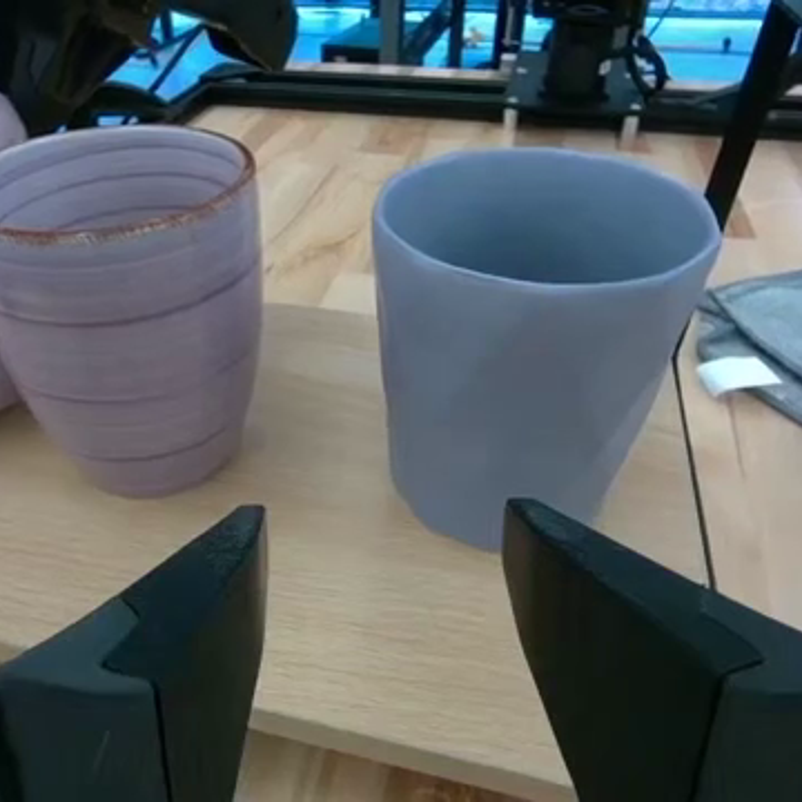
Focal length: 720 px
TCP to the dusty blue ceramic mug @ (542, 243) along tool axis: 13.9 cm.
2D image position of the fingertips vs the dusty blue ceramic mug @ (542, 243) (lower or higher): Lower.
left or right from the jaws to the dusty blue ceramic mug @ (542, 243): Right.
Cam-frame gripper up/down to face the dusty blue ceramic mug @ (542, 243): Up.
